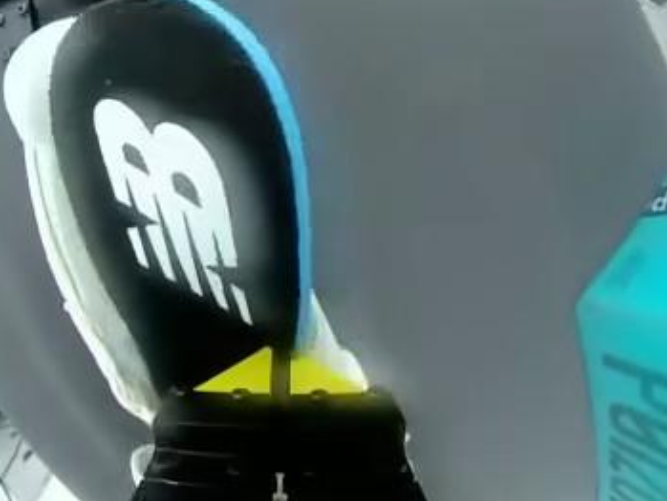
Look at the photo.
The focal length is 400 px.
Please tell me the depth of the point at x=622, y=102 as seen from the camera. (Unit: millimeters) Somewhere near 291 millimeters.
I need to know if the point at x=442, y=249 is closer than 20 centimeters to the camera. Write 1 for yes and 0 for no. 0
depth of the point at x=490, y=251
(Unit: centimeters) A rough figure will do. 26 centimeters, roughly.
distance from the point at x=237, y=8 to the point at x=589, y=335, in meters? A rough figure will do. It comes to 0.36 meters.
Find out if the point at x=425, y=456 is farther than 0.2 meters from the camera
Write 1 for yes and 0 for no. 1
